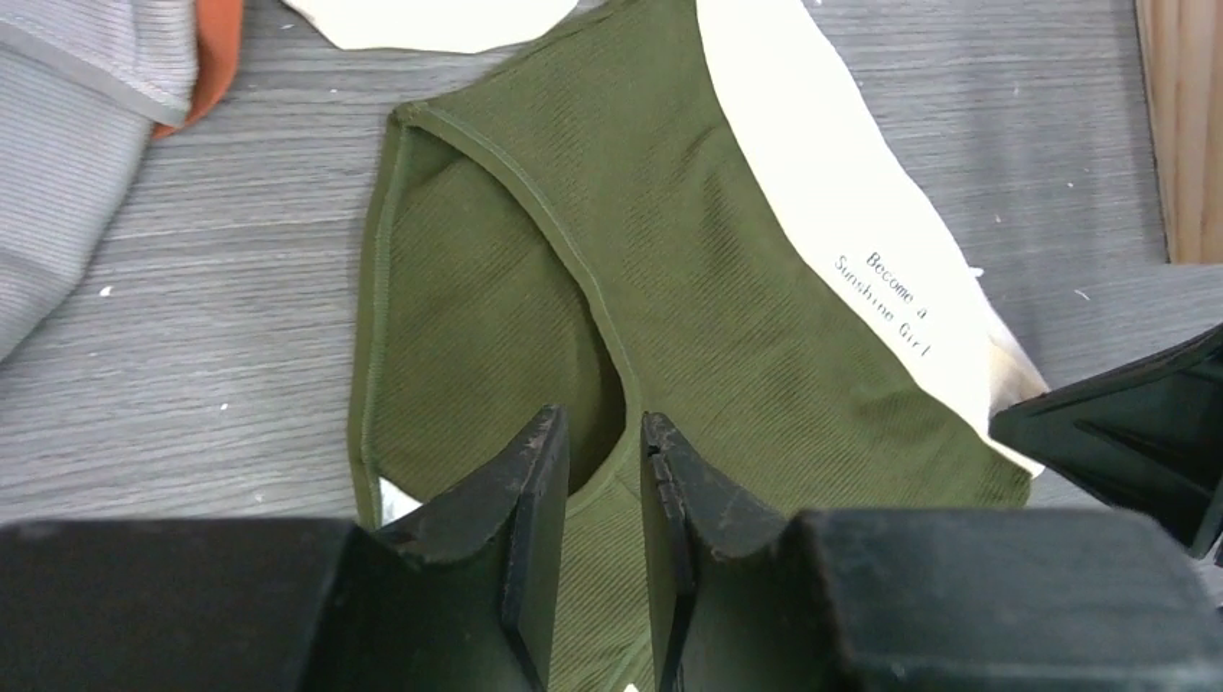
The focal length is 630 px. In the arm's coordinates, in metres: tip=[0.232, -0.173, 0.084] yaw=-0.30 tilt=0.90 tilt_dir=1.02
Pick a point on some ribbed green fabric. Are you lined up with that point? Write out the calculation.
Ribbed green fabric: at (587, 280)
Going straight down, the gripper lands at: (544, 399)
Error right in the image ~ 0.013 m
Error up in the image ~ 0.040 m
Image right, in the arm's axes = (cos(yaw), sin(yaw)) = (cos(-0.30), sin(-0.30)) = (0.955, -0.296)
Image up, in the arm's axes = (-sin(yaw), cos(yaw)) = (0.296, 0.955)
Move = error right * image right + error up * image up = 0.013 * (0.955, -0.296) + 0.040 * (0.296, 0.955) = (0.024, 0.034) m
Goal = tip + move = (0.232, -0.173) + (0.024, 0.034) = (0.256, -0.139) m
Distance to move = sqrt(0.024**2 + 0.034**2) = 0.042 m
Lined up (within 0.02 m)? 0.042 >= 0.02, so no
